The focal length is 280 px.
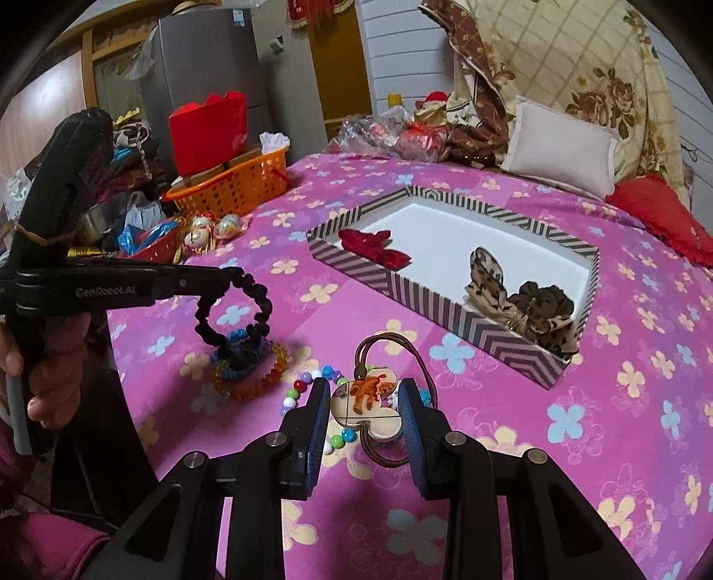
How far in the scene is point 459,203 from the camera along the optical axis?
0.385 m

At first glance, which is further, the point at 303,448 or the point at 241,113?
the point at 241,113

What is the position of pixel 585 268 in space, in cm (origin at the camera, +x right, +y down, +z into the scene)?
(30.3, -6.5, 27.1)

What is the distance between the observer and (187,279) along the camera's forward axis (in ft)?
0.481

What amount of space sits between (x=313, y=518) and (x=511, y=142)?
1.076m

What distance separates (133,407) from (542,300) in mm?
431

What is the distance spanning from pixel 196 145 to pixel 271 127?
102.4 cm

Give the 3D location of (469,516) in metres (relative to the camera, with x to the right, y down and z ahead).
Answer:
(0.024, 0.043, 0.044)

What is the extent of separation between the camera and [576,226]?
1.190 feet

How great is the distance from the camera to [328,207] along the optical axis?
19.67 inches

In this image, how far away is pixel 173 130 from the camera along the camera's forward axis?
1.244 feet

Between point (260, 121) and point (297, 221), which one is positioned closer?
point (297, 221)

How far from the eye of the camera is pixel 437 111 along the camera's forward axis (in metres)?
0.821

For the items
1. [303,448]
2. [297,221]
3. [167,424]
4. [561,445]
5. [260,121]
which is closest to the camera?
[303,448]

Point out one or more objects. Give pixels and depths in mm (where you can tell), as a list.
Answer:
- black scrunchie [250,308]
- cream heart-shaped charm [366,402]: 119 mm
- amber bead bracelet [254,379]

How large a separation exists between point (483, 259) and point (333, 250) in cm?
16.8

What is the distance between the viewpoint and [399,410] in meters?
0.109

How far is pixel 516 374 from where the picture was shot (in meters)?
0.194
